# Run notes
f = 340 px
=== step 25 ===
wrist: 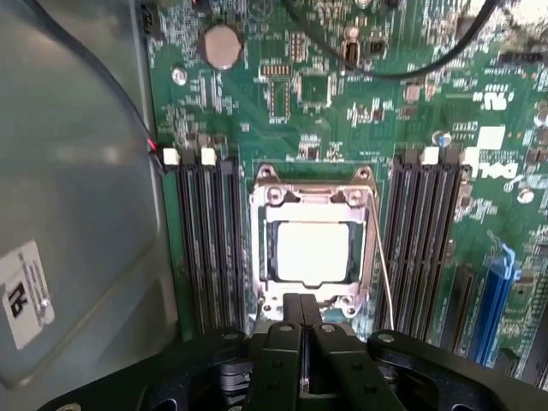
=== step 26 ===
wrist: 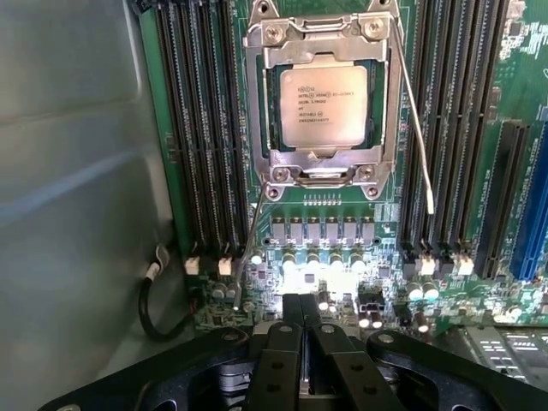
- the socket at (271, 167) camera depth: 185 mm
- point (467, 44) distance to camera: 157 mm
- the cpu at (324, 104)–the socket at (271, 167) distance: 43 mm
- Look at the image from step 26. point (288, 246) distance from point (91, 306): 113 mm
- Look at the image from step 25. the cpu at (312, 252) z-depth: 207 mm
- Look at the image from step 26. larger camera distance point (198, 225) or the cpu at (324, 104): point (198, 225)
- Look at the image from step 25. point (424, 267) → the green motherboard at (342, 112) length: 109 mm
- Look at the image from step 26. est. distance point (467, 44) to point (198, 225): 171 mm
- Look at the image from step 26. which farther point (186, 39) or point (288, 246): point (288, 246)
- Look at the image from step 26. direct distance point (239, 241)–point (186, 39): 116 mm
